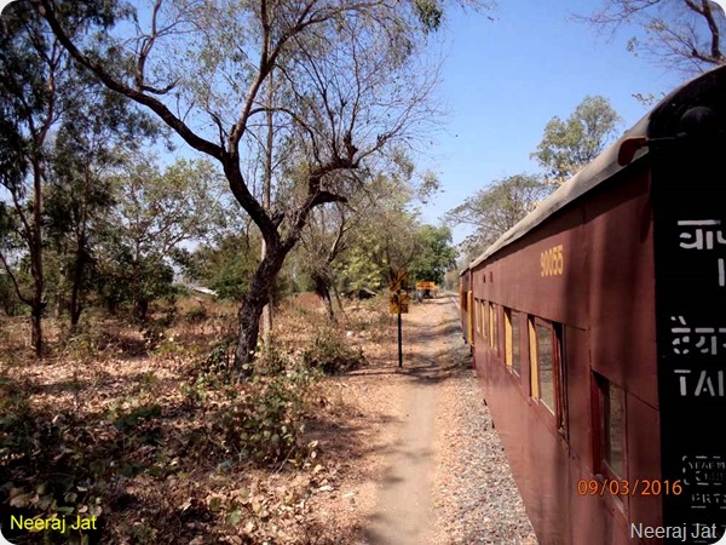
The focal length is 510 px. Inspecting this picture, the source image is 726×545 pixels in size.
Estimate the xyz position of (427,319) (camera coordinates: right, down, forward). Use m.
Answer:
(4.32, 3.11, 33.91)

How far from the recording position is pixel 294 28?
10000 mm

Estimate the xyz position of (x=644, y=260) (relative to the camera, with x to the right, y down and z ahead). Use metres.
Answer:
(0.94, -0.04, 1.70)

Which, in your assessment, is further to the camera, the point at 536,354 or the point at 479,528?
the point at 479,528

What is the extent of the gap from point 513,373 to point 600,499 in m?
2.74

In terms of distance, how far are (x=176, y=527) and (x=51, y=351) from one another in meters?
12.1

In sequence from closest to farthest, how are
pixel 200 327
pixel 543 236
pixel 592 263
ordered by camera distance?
pixel 592 263
pixel 543 236
pixel 200 327

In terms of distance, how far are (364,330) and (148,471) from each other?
1804 centimetres

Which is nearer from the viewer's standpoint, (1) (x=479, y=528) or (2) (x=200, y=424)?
(1) (x=479, y=528)

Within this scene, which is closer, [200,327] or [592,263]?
[592,263]

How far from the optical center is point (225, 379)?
33.4ft

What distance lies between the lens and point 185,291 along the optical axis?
81.6ft

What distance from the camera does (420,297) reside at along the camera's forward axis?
53.7 meters

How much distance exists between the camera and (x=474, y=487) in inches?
228

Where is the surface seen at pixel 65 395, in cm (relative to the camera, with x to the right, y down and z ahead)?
(-533, 220, 911)

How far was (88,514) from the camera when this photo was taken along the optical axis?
3.57 metres

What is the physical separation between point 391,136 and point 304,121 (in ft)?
6.69

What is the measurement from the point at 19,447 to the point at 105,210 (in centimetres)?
1614

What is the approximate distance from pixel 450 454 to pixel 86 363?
9682mm

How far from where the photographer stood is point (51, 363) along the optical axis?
1288cm

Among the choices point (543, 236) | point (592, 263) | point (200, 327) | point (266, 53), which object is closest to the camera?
point (592, 263)

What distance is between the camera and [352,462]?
6.91 metres

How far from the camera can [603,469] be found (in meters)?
2.33
